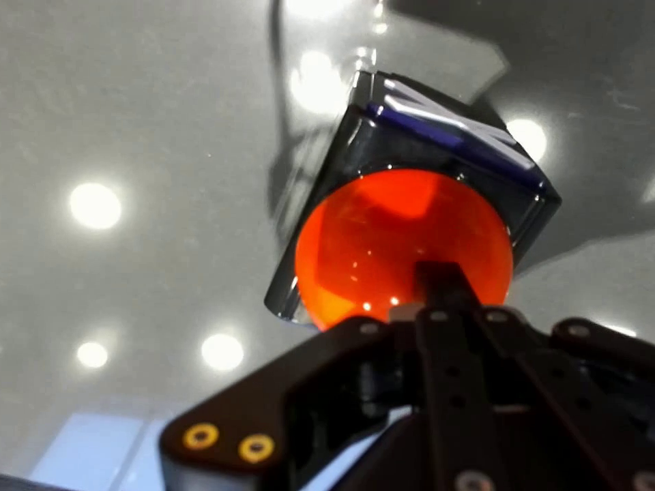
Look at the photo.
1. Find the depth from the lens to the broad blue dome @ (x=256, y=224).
No broad blue dome visible.
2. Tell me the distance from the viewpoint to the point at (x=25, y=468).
About 45.3 cm.
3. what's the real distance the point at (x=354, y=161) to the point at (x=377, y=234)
About 3.9 cm.
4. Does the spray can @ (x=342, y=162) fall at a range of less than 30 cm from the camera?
Can't see any spray can.
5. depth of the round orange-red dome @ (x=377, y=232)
About 17.4 cm.
